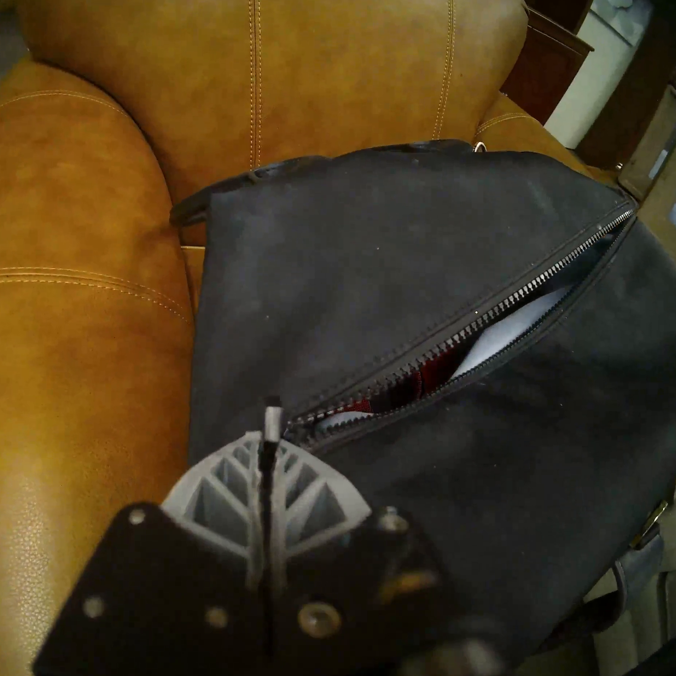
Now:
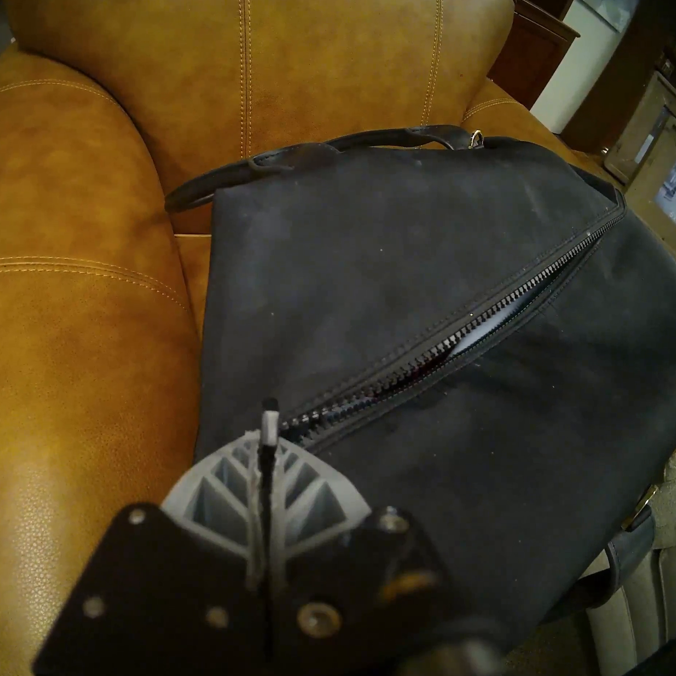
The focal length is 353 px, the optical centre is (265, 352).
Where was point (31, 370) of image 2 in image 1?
[27, 381]
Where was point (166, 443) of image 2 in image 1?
[160, 459]
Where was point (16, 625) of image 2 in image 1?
[3, 634]
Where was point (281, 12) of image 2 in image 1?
[292, 26]
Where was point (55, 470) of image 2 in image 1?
[45, 483]
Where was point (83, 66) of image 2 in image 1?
[95, 78]
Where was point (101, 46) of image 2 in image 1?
[113, 58]
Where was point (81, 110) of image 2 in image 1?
[91, 122]
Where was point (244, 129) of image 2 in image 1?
[253, 143]
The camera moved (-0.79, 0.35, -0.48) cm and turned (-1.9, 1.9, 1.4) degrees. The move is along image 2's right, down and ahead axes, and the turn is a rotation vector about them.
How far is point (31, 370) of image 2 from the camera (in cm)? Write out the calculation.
Match in image 1: (27, 381)
Lens distortion: too large to triangulate
Depth by eye: about 19.4 cm
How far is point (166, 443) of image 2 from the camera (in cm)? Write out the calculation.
Match in image 1: (160, 459)
Lens distortion: small
Corrected for the turn = (160, 459) rotated by (1.9, -1.9, -1.4) degrees = (151, 450)
Disparity in x = 151 - 166 = -15 px
Pixels from centre = 151 - 265 = -114 px
Depth = (focal length * move right - pixels from centre * move ahead) / disparity = (353 * (-0.79) - (-114) * (-0.48)) / (-15) = (-278.87 - 54.72) / (-15) = -333.59 / (-15) = 22.2 cm
